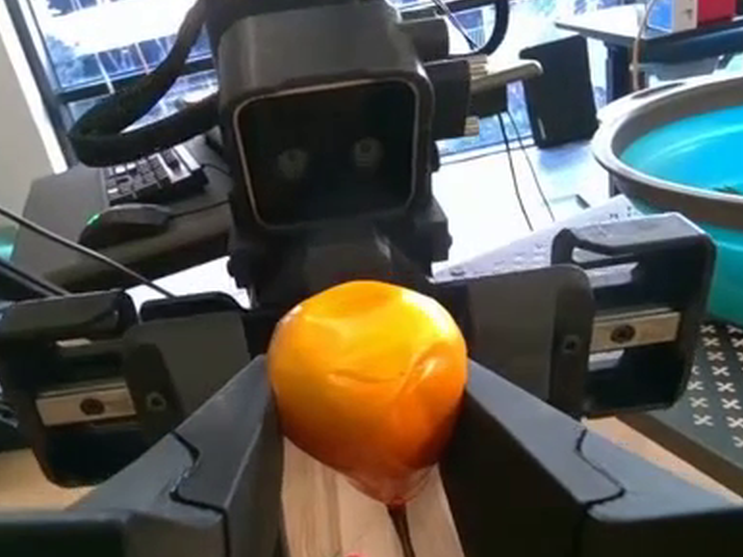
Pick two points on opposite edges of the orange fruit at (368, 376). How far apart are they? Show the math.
True size ~ 2.8 cm
Opposite edges: (315, 457), (423, 295)
Apparent size = sqrt((423 - 315)**2 + (457 - 295)**2) = 195 px
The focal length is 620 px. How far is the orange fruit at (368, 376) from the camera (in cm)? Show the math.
Distance from the camera = focal length * true size / apparent size = 620 * 2.8 / 195 = 8.9 cm
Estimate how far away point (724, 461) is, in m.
0.224
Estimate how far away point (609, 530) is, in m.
0.055
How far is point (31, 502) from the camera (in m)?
0.489
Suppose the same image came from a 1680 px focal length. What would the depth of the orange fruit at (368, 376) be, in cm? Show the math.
Distance from the camera = focal length * true size / apparent size = 1680 * 2.8 / 195 = 24.1 cm
